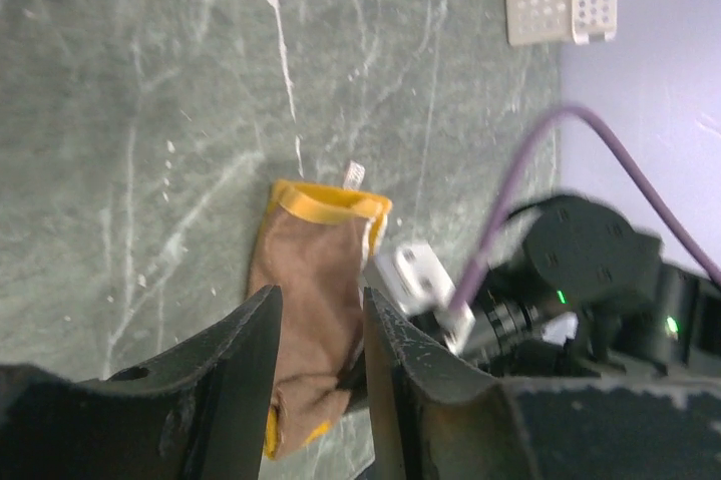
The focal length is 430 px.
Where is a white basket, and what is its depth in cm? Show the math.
Location: (578, 21)
Edges: (507, 22), (616, 22)
Size in pixels = 616 - 507 = 109 px
Physical size: about 14.9 cm
Depth = focal length * physical size / size in pixels = 430 * 14.9 / 109 = 58.8 cm
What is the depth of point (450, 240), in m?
0.508
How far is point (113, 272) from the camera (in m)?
0.245
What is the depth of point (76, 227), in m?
0.230
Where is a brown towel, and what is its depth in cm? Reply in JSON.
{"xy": [323, 221], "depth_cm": 32.4}
